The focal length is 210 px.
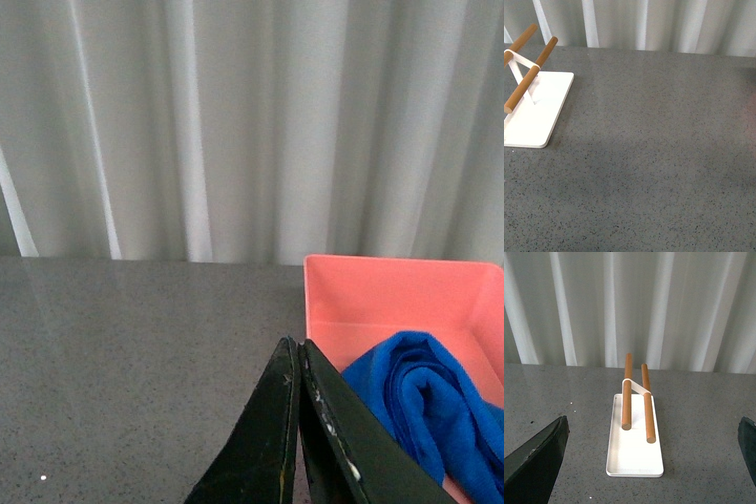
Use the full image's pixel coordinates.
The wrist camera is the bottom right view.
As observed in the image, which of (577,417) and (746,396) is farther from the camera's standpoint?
(746,396)

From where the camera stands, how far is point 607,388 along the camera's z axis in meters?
0.622

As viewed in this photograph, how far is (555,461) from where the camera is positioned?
86 mm

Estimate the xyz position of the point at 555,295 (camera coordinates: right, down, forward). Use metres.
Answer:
(-0.226, -0.249, 0.633)

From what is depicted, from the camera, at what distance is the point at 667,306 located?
2.028 feet

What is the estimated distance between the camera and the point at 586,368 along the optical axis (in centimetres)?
72.9

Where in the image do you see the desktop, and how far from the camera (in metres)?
(711, 425), 0.498 metres

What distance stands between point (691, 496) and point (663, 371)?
0.450 meters

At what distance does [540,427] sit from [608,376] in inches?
11.01

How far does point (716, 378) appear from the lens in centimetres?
70.3

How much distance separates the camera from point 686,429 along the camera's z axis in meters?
0.482

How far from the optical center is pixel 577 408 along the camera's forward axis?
537mm

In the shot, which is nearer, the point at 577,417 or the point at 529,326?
the point at 577,417

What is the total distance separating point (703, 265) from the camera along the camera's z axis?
22.96 inches

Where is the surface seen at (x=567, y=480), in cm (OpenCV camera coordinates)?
(-10.9, 18.0, 36.3)

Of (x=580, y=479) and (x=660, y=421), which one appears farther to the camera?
(x=660, y=421)

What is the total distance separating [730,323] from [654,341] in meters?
0.255

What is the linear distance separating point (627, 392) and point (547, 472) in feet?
0.926
